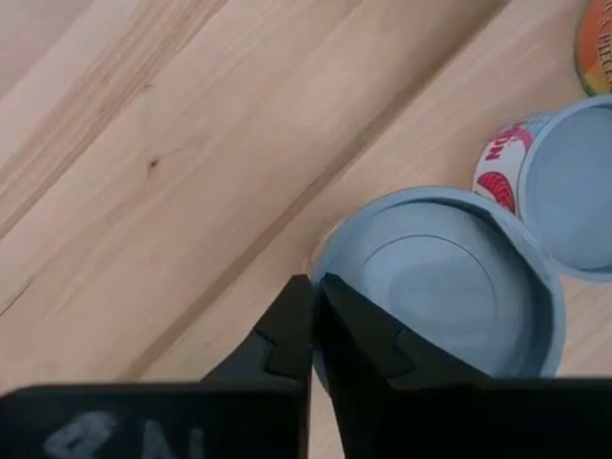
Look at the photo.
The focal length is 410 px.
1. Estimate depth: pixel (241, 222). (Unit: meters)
Maybe 0.212 m.
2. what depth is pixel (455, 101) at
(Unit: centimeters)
Pixel (455, 101) sits about 17.4 cm away.
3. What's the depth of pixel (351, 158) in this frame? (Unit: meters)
0.177 m.
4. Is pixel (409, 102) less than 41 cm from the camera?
yes
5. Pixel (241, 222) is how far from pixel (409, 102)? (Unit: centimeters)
Looks like 9.8 cm.
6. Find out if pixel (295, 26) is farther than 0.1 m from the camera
yes
